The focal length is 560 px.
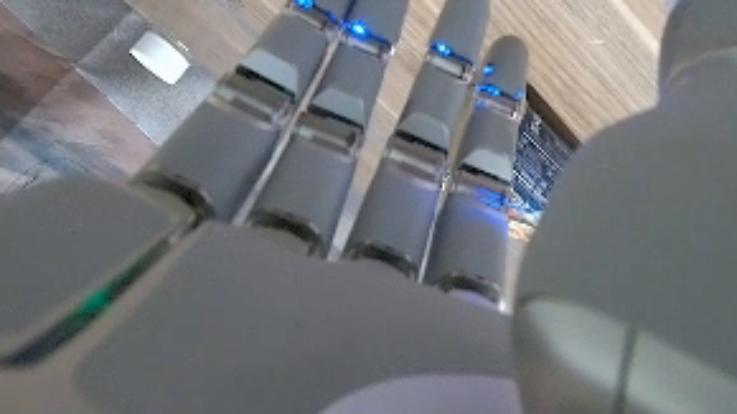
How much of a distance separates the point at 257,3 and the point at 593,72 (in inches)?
11.57

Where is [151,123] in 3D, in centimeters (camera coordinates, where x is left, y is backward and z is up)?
(25.6, -74.4, 10.0)

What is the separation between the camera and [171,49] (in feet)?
1.478

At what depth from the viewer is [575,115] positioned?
11.52 inches

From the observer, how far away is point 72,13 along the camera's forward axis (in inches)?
28.16

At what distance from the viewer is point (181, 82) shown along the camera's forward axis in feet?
2.462

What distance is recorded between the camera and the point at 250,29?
0.513m

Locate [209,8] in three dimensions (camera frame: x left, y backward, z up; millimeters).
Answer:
(140, -533, 170)

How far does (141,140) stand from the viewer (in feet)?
2.435

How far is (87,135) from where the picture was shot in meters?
0.719

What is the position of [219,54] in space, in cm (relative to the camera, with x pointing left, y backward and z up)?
(16.0, -65.8, 16.1)

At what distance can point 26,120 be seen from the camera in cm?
69.5

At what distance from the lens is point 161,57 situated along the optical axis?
0.451 meters
